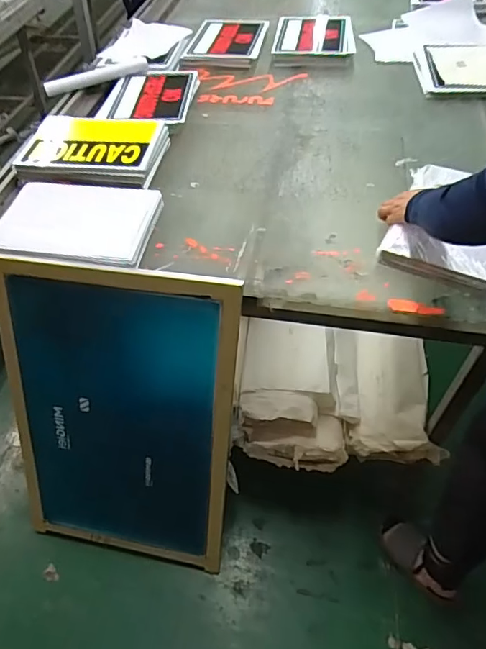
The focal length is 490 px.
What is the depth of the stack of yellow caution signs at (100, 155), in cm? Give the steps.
Endpoints: (19, 151), (163, 157)
Real size ~ 39.4 cm
Size in pixels = sqrt((163 - 19)**2 + (157 - 151)**2) = 144 px
Distance from the camera = focal length * real size / size in pixels = 490 * 39.4 / 144 = 134.1 cm
